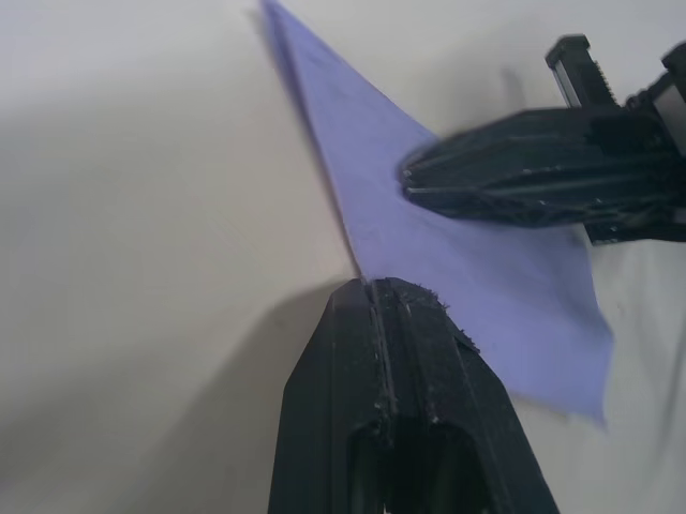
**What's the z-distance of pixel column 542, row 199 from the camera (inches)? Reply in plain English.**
The estimated depth of pixel column 542, row 199 from the camera is 4.5 in.

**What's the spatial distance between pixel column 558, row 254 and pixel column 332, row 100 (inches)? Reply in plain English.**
The distance separating pixel column 558, row 254 and pixel column 332, row 100 is roughly 3.8 in.

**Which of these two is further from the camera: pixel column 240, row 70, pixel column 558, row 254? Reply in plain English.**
Seen from the camera, of pixel column 240, row 70 and pixel column 558, row 254 the further one is pixel column 558, row 254.

